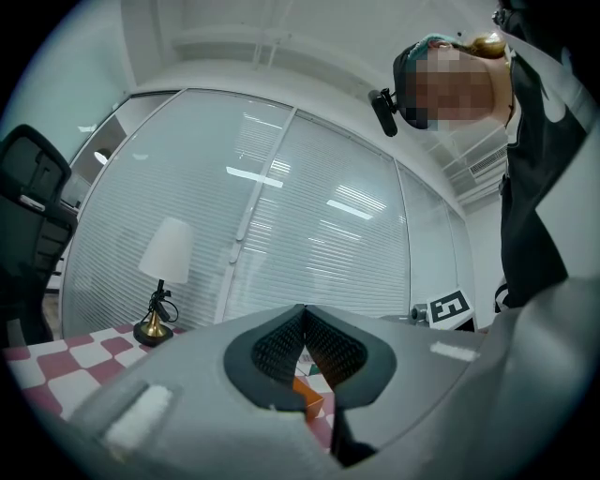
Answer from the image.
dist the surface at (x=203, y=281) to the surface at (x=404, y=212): 1395 millimetres
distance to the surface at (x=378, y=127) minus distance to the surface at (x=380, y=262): 542 millimetres
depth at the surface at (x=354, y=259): 731 millimetres
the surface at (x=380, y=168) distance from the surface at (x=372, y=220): 581 millimetres
